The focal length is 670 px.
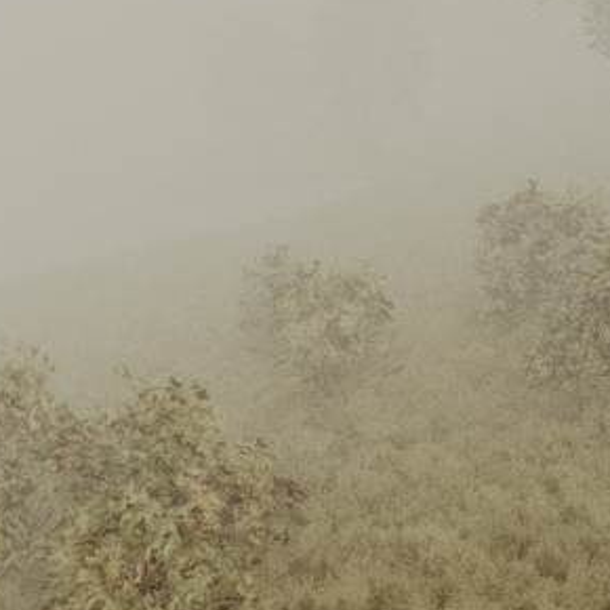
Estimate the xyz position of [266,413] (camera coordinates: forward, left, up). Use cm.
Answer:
(1239, 77, -199)

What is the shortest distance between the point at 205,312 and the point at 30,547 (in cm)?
1175

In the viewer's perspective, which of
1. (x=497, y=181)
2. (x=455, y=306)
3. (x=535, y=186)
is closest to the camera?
(x=535, y=186)

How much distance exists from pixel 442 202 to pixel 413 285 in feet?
34.6

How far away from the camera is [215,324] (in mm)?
17533

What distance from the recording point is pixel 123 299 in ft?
74.4

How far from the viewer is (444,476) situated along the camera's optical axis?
9.09 metres

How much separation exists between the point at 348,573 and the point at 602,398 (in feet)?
18.9

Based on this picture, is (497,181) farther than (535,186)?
Yes

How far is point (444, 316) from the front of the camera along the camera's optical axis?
15.5 meters

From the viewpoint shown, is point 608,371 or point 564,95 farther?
point 564,95

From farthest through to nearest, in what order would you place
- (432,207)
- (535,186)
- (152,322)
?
(432,207) > (152,322) > (535,186)

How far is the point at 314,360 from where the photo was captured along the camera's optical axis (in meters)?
12.2

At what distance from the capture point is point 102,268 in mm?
27271

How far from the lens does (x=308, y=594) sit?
7883 mm

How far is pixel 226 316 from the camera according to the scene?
1845 centimetres

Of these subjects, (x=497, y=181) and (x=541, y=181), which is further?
(x=497, y=181)

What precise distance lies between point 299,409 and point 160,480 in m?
4.54
